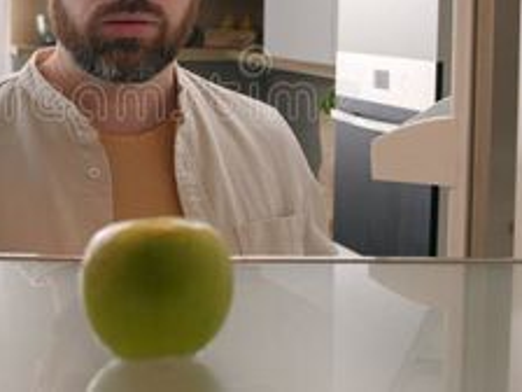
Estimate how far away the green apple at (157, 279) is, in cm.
52.1
